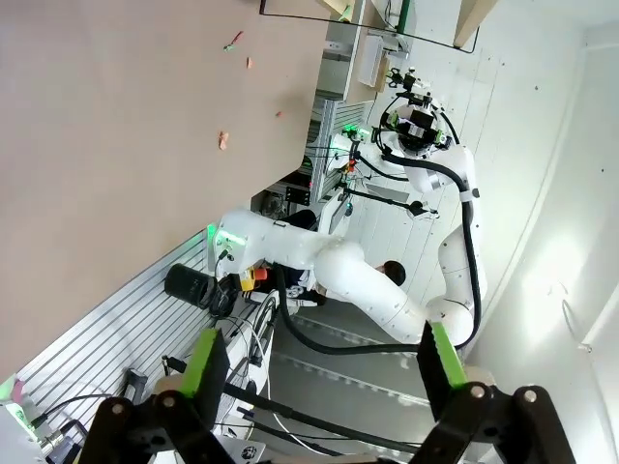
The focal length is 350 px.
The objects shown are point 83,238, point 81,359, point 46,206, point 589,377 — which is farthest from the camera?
point 589,377

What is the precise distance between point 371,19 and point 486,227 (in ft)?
8.587

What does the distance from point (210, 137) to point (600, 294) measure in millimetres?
2536

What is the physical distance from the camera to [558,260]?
2535mm

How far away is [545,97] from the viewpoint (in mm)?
2725

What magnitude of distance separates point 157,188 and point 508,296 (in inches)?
156.83

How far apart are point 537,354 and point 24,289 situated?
10.659 feet

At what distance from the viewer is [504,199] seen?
3.325 m

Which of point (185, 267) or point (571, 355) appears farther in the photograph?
point (571, 355)

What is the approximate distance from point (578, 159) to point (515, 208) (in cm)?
96.8

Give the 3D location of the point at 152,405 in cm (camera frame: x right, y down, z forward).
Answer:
(-4.8, 5.1, 9.1)

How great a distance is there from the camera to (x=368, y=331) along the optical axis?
4.004 m

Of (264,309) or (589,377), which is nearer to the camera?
(264,309)

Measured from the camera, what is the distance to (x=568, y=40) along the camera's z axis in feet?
7.717

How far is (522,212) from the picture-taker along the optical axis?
129.19 inches

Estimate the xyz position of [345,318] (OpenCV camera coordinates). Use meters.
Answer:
(0.434, 0.988, 4.173)

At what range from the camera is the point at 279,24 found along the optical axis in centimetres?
60.2

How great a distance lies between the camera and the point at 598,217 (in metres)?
2.004

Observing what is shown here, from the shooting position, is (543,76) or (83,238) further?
(543,76)

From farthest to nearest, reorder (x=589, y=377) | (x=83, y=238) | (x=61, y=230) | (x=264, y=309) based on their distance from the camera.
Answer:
(x=589, y=377) > (x=264, y=309) > (x=83, y=238) > (x=61, y=230)

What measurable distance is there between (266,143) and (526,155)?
3.317 meters

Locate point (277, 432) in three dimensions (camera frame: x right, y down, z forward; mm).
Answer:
(-135, 804, 1289)

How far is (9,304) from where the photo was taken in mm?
246
